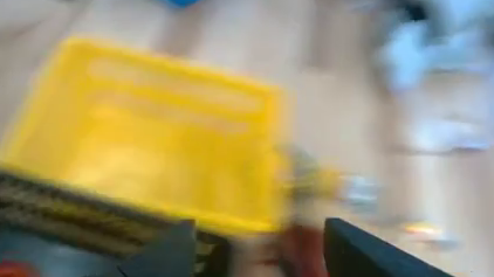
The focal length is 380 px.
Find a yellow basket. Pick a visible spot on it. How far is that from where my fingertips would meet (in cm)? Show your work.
Where the fingertips would meet: at (264, 234), depth ~ 11.0 cm
Yellow basket: at (148, 130), depth ~ 29.2 cm
Forward = object depth - fingertip depth = 29.2 - 11.0 = 18.2 cm
Right of the fingertips ~ -7.3 cm
Down from the fingertips ~ -4.8 cm
Total distance = sqrt(forward**2 + right**2 + down**2) = sqrt(18.2**2 + (-7.3)**2 + (-4.8)**2) = 20.2 cm
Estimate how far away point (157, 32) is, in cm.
35.4
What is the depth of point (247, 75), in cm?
35.2
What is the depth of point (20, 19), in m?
0.321
